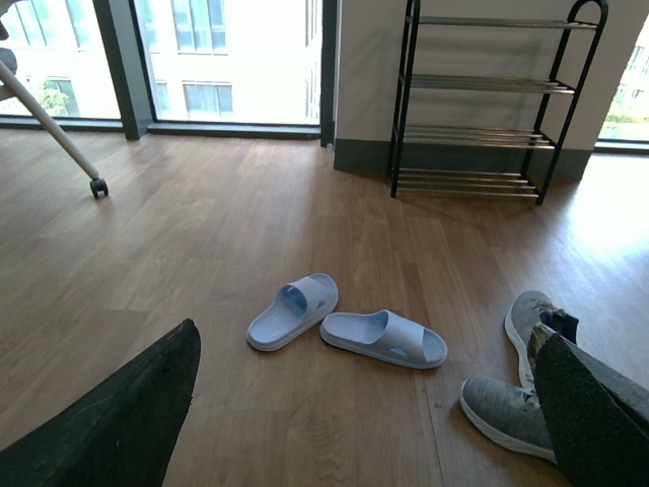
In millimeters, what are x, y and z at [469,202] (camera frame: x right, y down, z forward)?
(454, -147, 1263)

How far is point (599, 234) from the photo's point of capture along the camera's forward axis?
3.623ft

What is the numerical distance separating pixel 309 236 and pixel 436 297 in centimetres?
37.7

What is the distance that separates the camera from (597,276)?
94.0 centimetres

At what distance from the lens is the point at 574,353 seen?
86 mm

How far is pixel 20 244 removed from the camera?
104.1 cm

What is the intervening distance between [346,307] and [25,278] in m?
0.73

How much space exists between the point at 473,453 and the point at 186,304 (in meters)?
0.59

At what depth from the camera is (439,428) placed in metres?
0.61

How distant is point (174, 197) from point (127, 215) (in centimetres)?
16.3

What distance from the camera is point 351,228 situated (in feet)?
3.68

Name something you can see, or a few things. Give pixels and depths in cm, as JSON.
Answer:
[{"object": "caster leg", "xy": [97, 186], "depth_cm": 128.8}]

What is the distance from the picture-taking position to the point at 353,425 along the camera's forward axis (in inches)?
24.15

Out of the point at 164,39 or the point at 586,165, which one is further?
the point at 164,39

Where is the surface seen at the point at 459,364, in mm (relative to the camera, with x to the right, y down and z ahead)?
(242, 205, 716)

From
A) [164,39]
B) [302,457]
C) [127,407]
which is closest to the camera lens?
[127,407]

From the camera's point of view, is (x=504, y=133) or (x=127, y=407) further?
(x=504, y=133)

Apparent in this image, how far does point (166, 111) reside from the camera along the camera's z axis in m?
2.07
